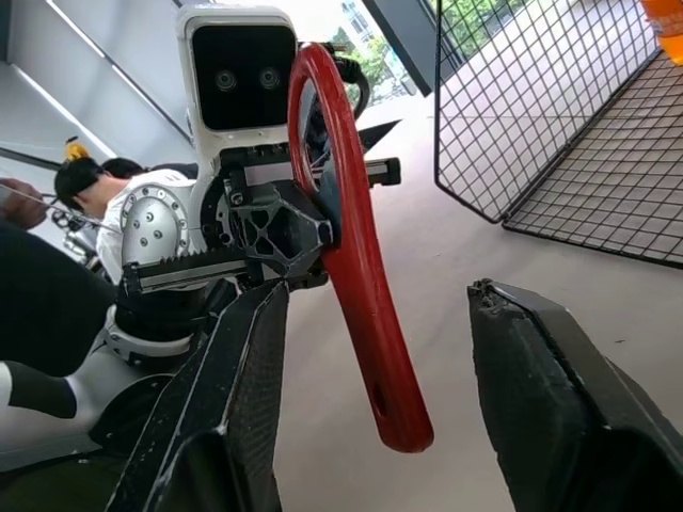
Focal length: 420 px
> Has point column 152, row 350 got more than 600 mm of space between it and the camera?
No.
> I need the actual distance from point column 658, row 54 to point column 95, row 426, not the on-screen one. I need it in millimetres. No need to be exact.
520 mm.
> Point column 490, row 304 is how far from the camera? I need it in millimetres. No need to be exact.
87 mm.
> What is the depth value of point column 183, row 404? I need it in millimetres. No need to be exact.
62 mm.
> camera to point column 658, row 54 distance pls
I need it in millimetres. No need to be exact.
353 mm.
